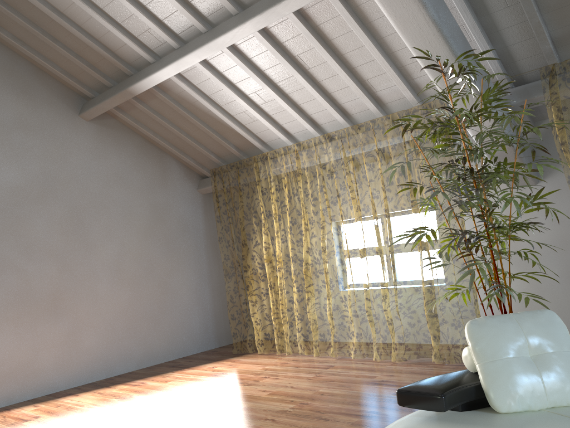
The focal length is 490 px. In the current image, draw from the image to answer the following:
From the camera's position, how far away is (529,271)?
202 inches

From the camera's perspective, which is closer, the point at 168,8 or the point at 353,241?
the point at 168,8

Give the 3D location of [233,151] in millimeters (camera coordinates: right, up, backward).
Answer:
(-692, 834, -6631)

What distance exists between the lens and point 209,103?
578 centimetres

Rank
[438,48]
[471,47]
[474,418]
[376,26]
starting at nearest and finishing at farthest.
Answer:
[474,418], [438,48], [471,47], [376,26]

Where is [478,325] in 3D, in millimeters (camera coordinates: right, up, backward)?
(933, -536, -2381)

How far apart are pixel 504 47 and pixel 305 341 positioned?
1216 cm

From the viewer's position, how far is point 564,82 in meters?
9.88

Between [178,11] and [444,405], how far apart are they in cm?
409

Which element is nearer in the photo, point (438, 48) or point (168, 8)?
point (438, 48)

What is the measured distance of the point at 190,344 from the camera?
22.9 ft

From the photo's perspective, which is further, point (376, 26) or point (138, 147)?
point (138, 147)

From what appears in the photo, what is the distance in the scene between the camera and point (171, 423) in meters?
3.88

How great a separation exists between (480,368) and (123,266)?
5.04 meters

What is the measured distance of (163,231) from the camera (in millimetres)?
6904

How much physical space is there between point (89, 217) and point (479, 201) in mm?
4660

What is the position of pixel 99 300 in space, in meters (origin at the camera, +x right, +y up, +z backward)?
(-2.27, -1.06, -6.04)

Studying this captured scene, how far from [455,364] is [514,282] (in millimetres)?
1191

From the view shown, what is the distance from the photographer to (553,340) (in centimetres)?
229

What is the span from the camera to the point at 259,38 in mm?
4686

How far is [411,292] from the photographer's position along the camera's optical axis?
12.8 meters

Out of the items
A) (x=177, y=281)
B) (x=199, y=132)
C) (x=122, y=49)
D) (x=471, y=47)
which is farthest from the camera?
(x=177, y=281)

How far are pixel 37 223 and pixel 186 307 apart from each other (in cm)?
233
